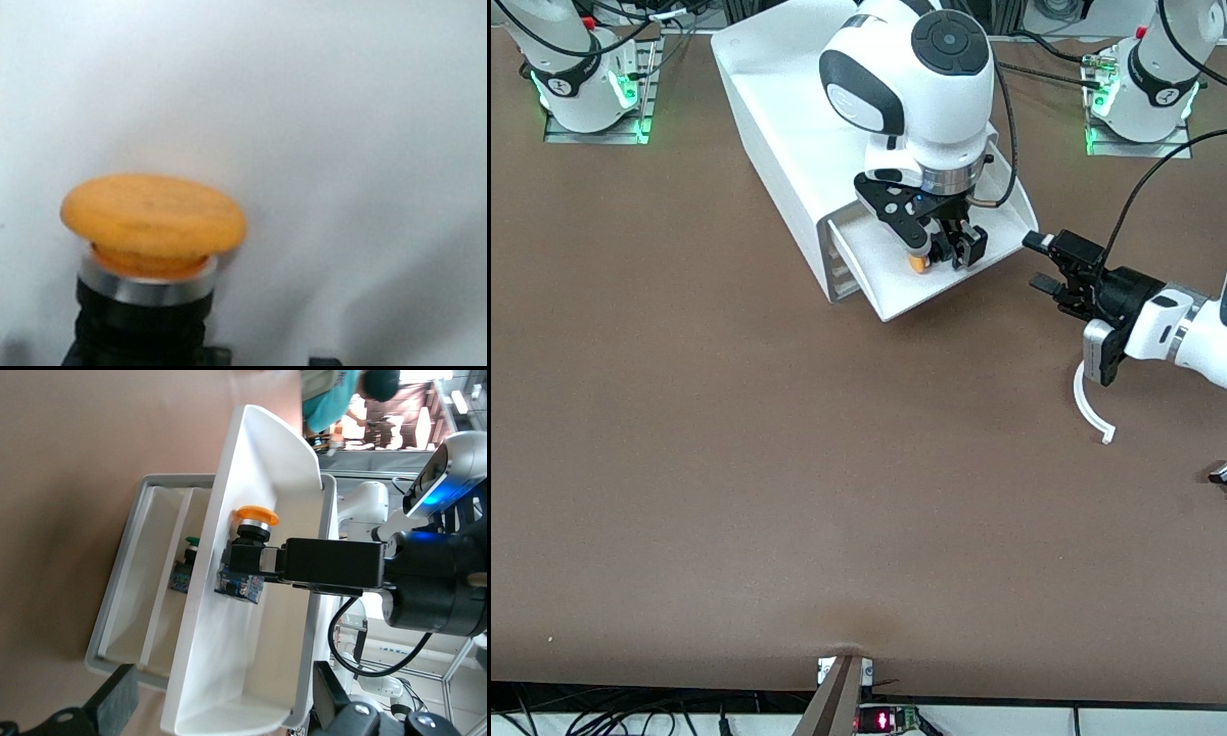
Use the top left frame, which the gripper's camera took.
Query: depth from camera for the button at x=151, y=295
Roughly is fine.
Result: 14 centimeters.
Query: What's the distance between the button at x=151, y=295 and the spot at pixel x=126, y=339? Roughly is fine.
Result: 1 centimeter.
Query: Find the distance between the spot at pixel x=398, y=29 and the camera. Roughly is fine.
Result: 16 centimeters.
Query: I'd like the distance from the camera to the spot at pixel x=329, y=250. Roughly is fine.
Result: 17 centimeters.
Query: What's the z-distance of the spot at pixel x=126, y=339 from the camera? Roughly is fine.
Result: 14 centimeters.
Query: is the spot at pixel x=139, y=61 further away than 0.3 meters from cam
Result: No.
